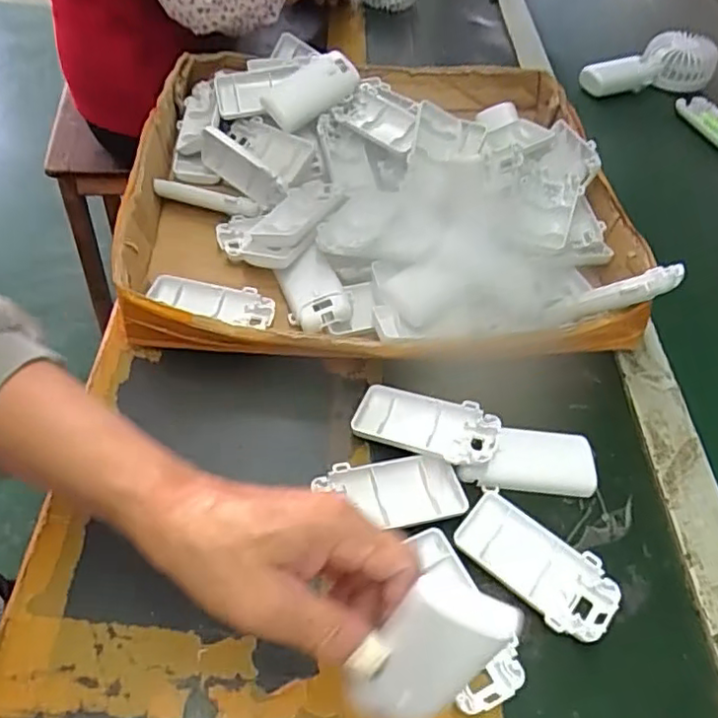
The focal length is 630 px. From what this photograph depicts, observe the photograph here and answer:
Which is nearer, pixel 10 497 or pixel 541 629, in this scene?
pixel 541 629

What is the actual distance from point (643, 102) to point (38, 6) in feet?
5.335

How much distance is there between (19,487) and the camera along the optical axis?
1.094 m

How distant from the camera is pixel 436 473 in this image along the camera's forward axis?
41.3cm

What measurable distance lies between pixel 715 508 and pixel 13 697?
0.431 meters

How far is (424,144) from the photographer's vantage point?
1.777ft

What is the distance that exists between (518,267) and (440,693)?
0.320 meters

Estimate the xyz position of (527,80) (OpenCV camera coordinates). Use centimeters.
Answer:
(17.5, -29.0, 65.2)

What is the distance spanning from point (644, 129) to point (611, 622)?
61.7 cm

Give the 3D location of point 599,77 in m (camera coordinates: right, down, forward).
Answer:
(0.295, -0.346, 0.773)

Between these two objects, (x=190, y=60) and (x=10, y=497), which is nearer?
(x=190, y=60)

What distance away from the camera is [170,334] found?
0.443 metres

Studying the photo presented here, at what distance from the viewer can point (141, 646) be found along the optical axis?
34.1cm

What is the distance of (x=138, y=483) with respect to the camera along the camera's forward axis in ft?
0.918

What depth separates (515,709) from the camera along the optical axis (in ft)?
1.124

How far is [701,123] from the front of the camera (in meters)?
0.743

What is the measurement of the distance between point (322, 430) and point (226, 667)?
0.543ft

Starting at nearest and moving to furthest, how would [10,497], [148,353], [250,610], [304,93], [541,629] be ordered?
[250,610] < [541,629] < [148,353] < [304,93] < [10,497]

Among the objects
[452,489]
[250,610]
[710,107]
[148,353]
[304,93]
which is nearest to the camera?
[250,610]

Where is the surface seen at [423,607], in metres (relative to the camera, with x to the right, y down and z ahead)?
(0.026, 0.100, 0.257)

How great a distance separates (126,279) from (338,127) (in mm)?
267

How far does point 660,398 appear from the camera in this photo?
48.1 cm

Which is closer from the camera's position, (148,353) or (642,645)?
(642,645)
